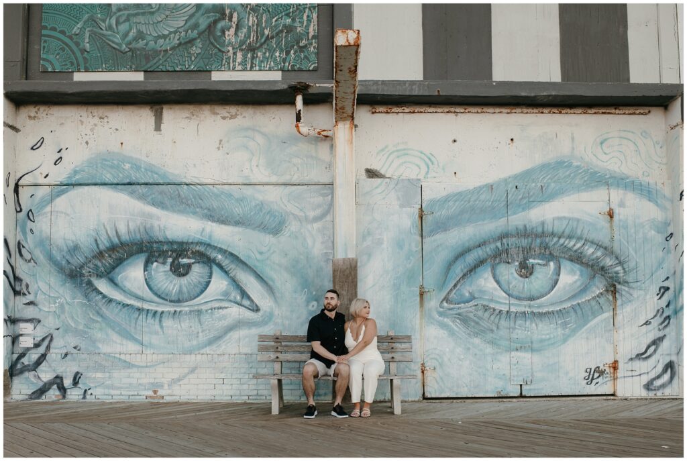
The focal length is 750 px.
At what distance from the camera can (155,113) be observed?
8531 mm

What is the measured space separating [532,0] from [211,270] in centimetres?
480

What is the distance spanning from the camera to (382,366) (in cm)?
746

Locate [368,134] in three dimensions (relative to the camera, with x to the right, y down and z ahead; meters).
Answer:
(0.29, -1.09, 8.54)

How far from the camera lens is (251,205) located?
8.46 metres

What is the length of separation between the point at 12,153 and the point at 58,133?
1.75 ft

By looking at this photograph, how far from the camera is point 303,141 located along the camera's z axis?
8500 mm

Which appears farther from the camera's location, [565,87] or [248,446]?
[565,87]

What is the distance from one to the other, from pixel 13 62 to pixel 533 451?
6.81m

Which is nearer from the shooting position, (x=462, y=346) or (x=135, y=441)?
(x=135, y=441)

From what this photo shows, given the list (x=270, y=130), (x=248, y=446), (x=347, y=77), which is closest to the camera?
(x=248, y=446)

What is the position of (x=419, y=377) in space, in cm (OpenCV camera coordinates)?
(85, 163, 833)

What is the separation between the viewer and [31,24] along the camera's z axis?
8.54 meters

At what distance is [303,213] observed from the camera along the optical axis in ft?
27.7

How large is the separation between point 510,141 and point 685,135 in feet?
6.27

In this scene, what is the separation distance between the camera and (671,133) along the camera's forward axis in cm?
854

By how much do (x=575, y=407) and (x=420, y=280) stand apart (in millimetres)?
2100

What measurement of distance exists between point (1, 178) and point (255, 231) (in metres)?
2.82

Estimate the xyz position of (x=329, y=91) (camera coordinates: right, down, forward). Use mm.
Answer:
(-159, -1534, 8289)

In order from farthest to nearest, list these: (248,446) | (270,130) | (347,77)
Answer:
1. (270,130)
2. (347,77)
3. (248,446)

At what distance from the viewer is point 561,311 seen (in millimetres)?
8477

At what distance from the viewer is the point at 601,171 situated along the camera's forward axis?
28.2 feet

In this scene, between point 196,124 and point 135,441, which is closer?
point 135,441
